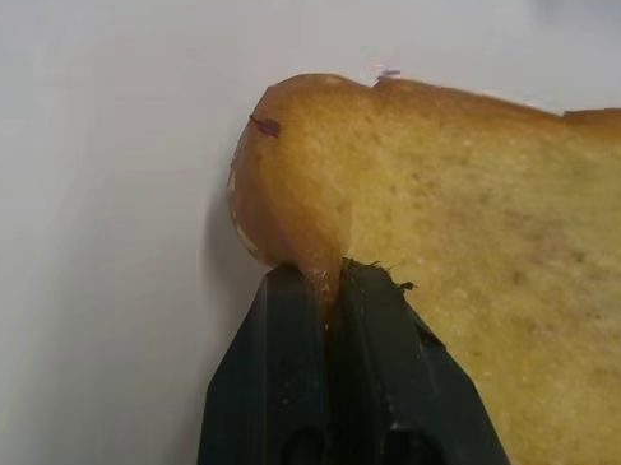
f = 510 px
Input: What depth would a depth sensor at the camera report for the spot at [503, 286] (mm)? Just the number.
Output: 112
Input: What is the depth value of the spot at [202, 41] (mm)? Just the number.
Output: 170
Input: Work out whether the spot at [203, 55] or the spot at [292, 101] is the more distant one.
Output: spot at [203, 55]
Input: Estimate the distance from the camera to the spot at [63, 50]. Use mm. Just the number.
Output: 160
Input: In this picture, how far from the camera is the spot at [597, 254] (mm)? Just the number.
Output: 123
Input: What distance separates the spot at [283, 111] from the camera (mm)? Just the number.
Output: 109
